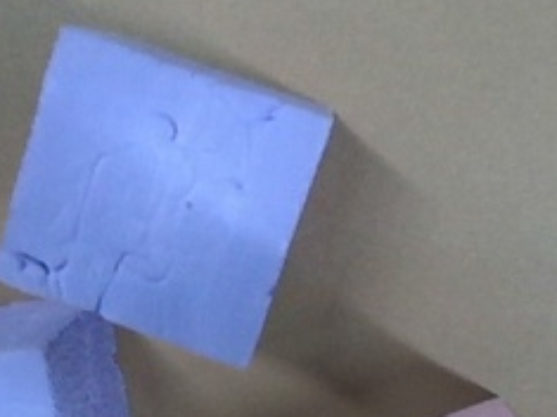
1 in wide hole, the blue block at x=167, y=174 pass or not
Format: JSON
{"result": false}
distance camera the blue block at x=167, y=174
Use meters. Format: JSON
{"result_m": 0.199}
